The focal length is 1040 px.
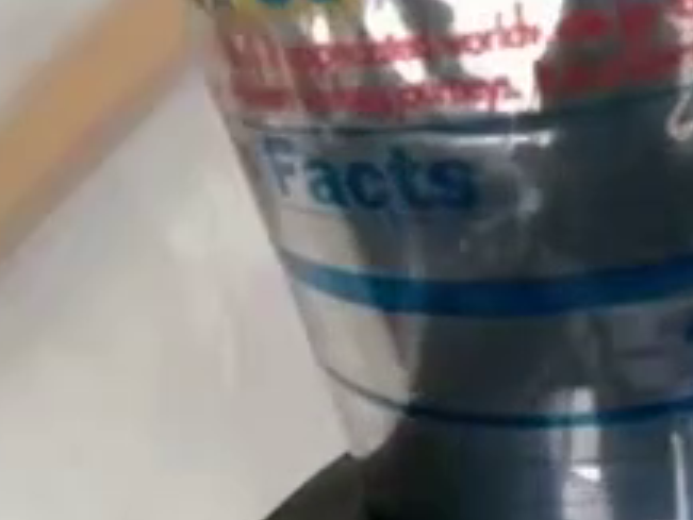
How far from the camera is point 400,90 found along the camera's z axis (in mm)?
66

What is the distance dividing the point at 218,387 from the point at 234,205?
47 millimetres

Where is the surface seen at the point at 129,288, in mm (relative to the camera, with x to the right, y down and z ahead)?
(-53, 8, 278)

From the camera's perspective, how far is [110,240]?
0.912 ft

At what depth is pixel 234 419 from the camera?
0.276m

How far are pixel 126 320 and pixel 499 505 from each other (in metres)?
0.213

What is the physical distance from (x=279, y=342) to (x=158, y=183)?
50 millimetres

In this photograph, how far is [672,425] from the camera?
67 millimetres

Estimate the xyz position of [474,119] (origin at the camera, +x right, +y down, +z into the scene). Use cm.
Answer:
(0.8, -0.9, 6.5)

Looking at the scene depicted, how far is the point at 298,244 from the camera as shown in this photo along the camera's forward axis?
0.257 feet

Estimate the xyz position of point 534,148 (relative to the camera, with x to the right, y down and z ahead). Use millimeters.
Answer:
(12, -7, 64)

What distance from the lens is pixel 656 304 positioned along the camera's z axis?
2.57 inches

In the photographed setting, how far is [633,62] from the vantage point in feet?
0.201

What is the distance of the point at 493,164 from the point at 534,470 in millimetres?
22

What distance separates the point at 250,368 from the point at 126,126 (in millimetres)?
67

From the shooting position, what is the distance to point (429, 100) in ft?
0.214

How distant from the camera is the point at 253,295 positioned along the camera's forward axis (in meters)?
0.278
